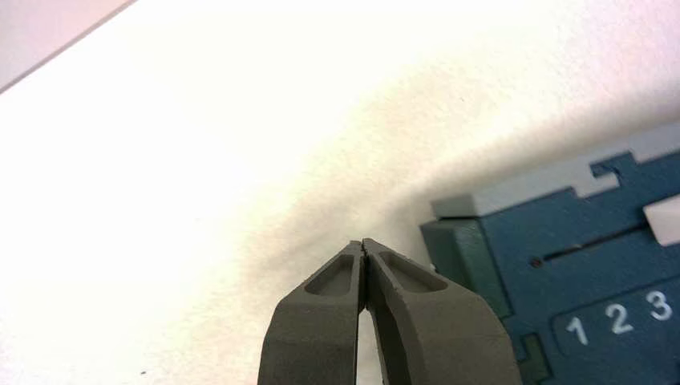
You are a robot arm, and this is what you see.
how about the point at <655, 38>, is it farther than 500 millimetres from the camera Nope.
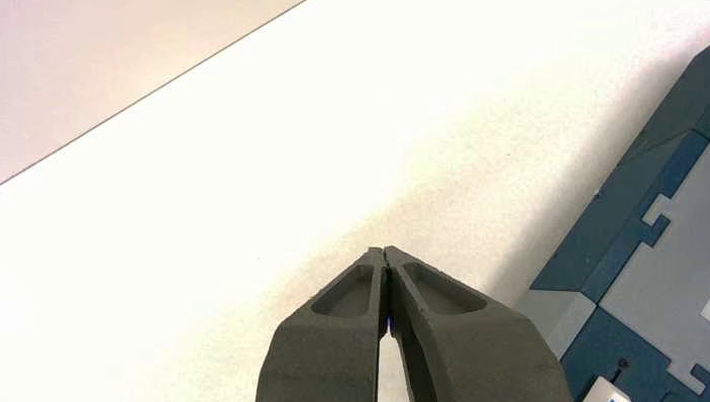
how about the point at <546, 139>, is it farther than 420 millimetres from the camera Nope.
